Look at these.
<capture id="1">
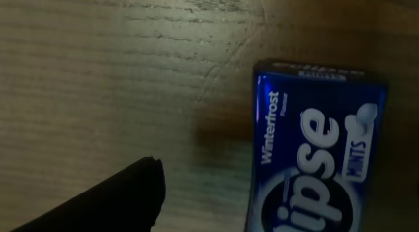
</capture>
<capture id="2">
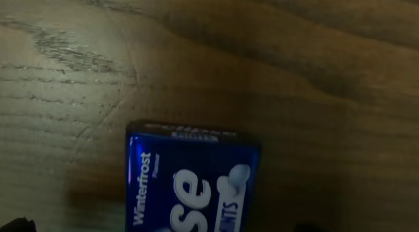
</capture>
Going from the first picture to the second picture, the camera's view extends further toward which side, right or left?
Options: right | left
right
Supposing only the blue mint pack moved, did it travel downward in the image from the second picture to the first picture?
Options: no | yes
no
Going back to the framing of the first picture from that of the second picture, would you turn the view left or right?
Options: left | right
left
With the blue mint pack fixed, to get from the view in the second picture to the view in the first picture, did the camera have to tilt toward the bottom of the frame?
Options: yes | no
yes
